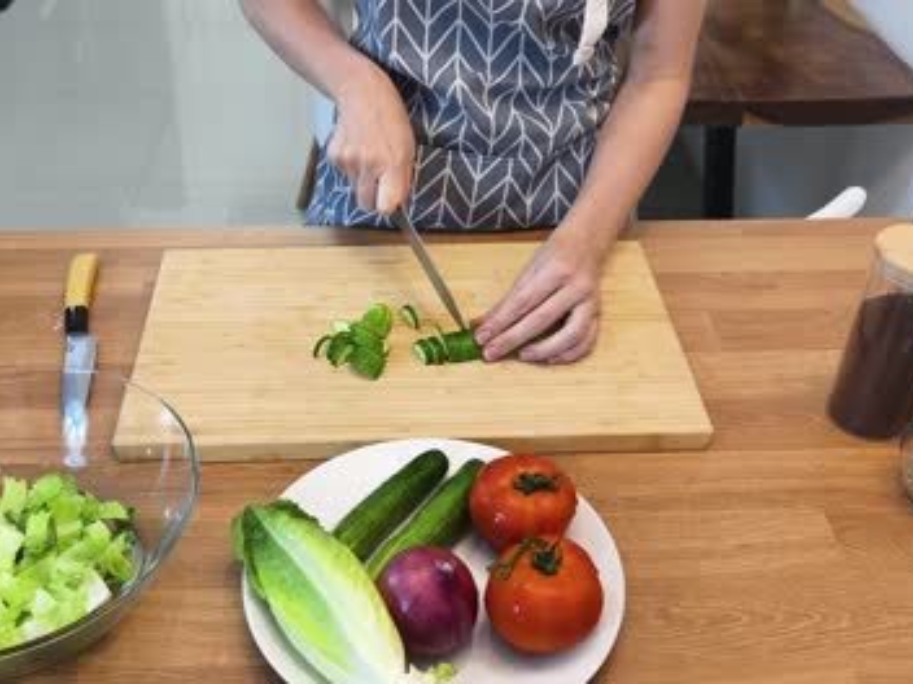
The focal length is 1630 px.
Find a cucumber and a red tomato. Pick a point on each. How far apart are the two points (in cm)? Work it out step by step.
Cucumber: pixel (431, 519), depth ≈ 110.2 cm
Red tomato: pixel (543, 594), depth ≈ 100.6 cm
Difference in the image plane ≈ 7.6 cm
Depth difference = 110.2 - 100.6 = 9.6 cm
Total distance = sqrt(difference in the image plane^2 + depth difference^2) = sqrt(7.6^2 + 9.6^2) = 12.2 cm
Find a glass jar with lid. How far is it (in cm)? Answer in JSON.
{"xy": [898, 330], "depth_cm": 116.9}
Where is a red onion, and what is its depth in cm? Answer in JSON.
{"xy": [431, 599], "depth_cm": 101.1}
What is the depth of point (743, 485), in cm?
119.6
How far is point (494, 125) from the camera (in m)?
1.504
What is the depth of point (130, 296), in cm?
140.0
